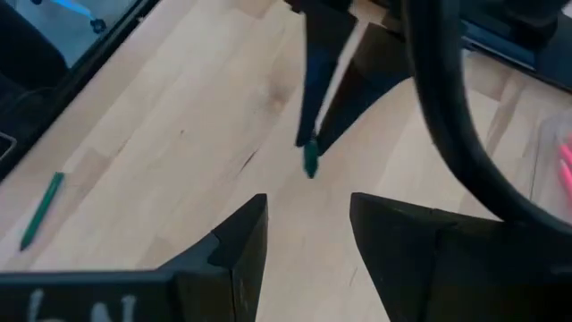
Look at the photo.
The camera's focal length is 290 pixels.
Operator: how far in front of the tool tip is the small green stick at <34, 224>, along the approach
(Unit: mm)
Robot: 172
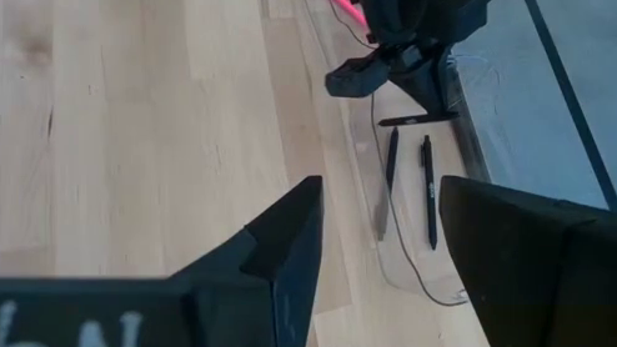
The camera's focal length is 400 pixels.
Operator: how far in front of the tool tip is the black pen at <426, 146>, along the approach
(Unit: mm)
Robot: 405
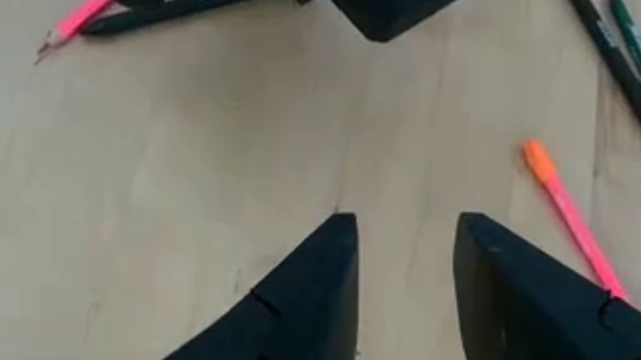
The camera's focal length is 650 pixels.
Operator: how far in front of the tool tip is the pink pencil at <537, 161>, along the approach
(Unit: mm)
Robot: 233
